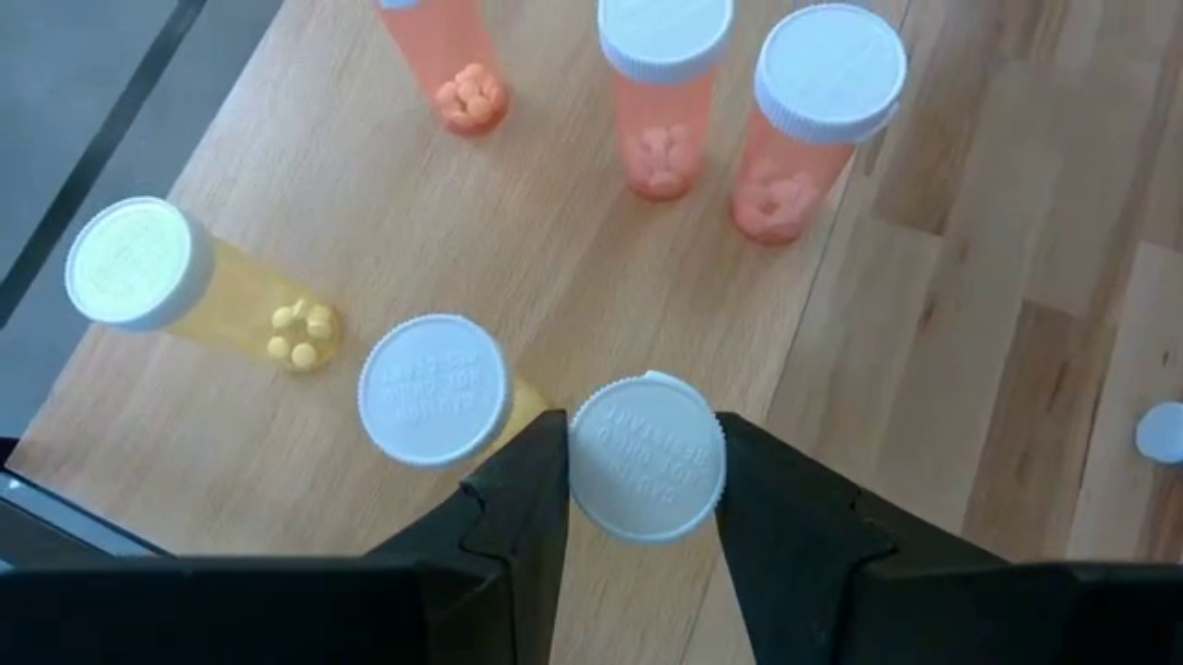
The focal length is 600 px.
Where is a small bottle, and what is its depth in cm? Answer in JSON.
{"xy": [158, 278], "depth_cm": 11.3}
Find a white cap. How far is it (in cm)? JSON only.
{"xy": [647, 433], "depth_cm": 9.5}
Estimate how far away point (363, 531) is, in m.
0.156
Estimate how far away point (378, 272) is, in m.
0.173
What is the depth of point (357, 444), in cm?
16.2
